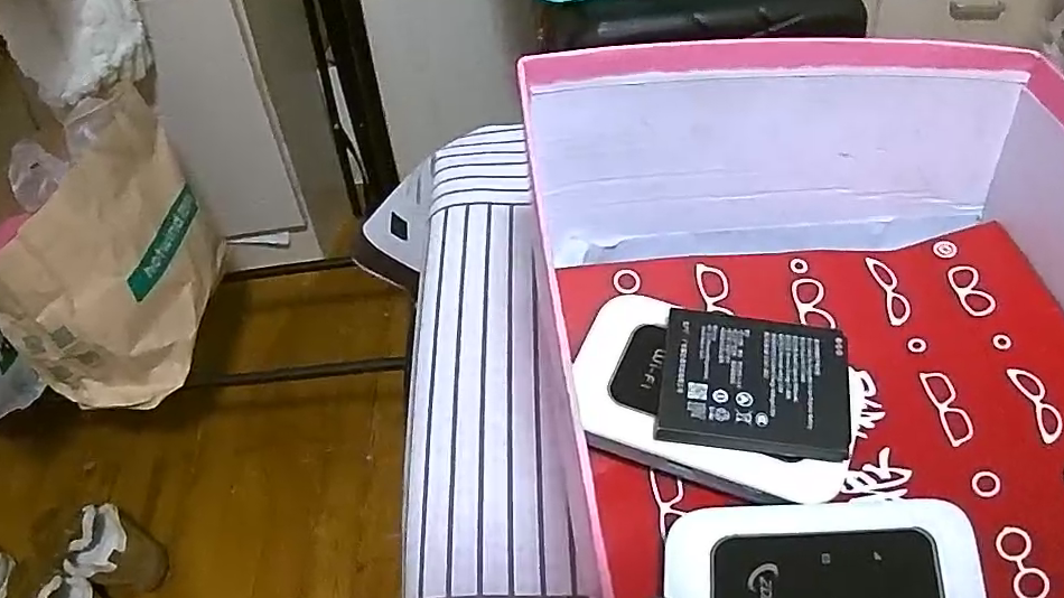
- Suppose you trimmed away the left half of the picture. Would most of the paper bag at <104, 279> remain?
= no
- If this image were projected onto a see-through screen, is the pink box at <714, 148> on the right or left for viewers behind the screen?
= left
- To centre the paper bag at <104, 279> in the photo, should the camera be panned left or right?
= left
